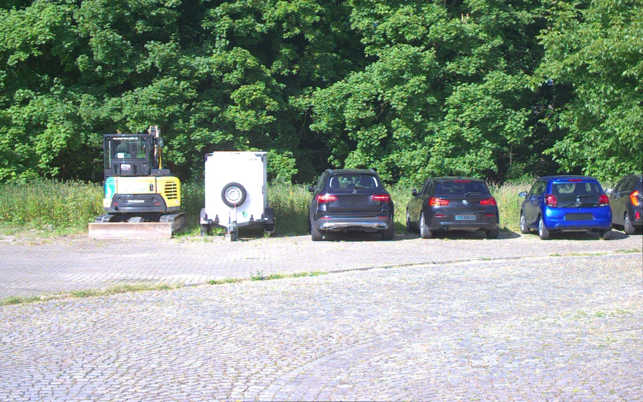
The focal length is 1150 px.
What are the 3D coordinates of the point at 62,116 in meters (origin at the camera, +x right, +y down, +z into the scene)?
(-8.43, -2.64, 37.67)

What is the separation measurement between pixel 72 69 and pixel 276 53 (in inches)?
302

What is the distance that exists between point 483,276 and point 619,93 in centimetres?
2104

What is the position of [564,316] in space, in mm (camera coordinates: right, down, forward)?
(2652, 1285, 12420)

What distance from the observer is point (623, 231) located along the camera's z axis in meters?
29.1

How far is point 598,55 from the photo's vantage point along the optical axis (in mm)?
34500

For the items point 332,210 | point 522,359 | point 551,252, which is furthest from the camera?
point 332,210

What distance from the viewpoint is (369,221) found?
83.2ft

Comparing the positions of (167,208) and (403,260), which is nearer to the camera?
(403,260)

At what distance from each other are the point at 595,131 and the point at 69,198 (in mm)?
17814

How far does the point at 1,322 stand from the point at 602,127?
2940 centimetres

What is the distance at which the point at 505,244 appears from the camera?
81.8ft

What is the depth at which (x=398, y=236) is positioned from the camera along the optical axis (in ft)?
85.5

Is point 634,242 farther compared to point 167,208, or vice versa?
point 167,208

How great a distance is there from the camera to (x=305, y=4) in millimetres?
38344

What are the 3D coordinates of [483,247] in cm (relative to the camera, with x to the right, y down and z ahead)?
(341, 105, 2392)

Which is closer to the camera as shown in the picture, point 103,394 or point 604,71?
point 103,394

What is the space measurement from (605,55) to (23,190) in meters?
17.5

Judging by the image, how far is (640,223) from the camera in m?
27.6

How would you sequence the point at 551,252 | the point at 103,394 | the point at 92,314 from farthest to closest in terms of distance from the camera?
the point at 551,252 → the point at 92,314 → the point at 103,394

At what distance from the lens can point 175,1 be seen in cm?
3796

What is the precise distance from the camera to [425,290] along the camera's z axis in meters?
15.2

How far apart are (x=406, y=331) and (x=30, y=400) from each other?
14.3 ft
